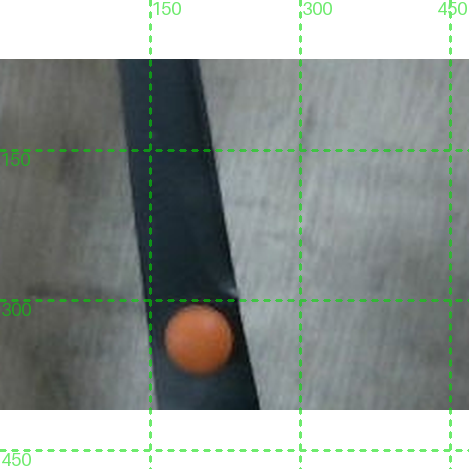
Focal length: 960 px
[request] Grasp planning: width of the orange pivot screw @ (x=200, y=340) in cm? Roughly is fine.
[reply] 1 centimeter
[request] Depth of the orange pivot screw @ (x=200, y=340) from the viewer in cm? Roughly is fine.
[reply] 14 centimeters
